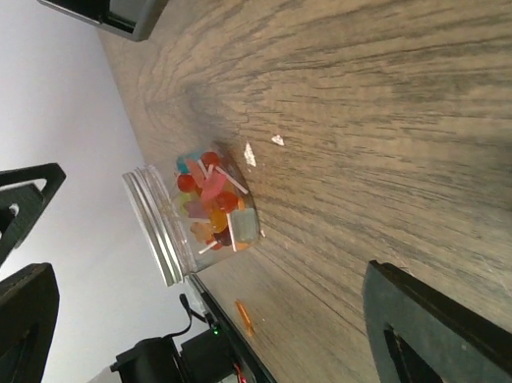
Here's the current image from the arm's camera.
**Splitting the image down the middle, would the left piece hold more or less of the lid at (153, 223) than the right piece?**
more

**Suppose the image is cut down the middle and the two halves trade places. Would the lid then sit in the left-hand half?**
no

